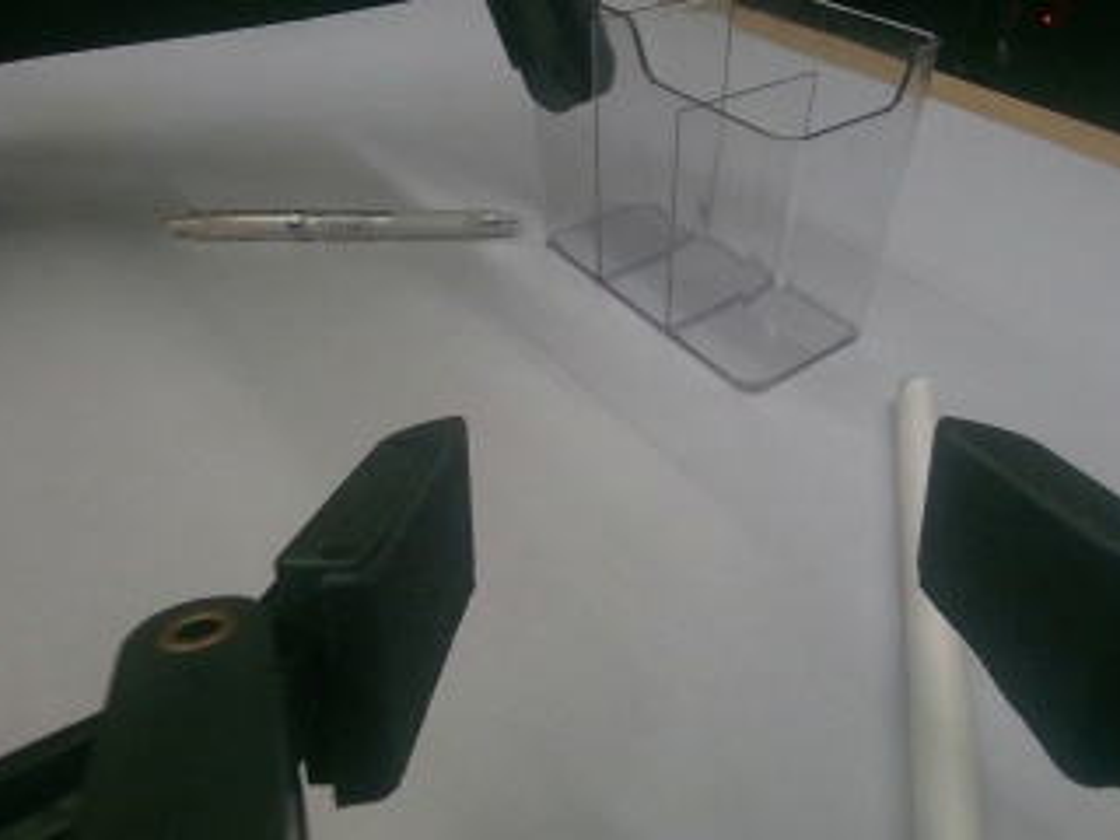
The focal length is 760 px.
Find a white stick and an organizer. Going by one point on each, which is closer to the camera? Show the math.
White stick: pixel (943, 743), depth ~ 16.0 cm
Organizer: pixel (733, 152), depth ~ 20.6 cm
Comparison: 16.0 < 20.6
Answer: white stick
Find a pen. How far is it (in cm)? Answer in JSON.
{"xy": [267, 225], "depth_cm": 31.8}
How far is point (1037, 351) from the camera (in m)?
0.272
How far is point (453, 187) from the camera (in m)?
0.359
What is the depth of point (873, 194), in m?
0.226
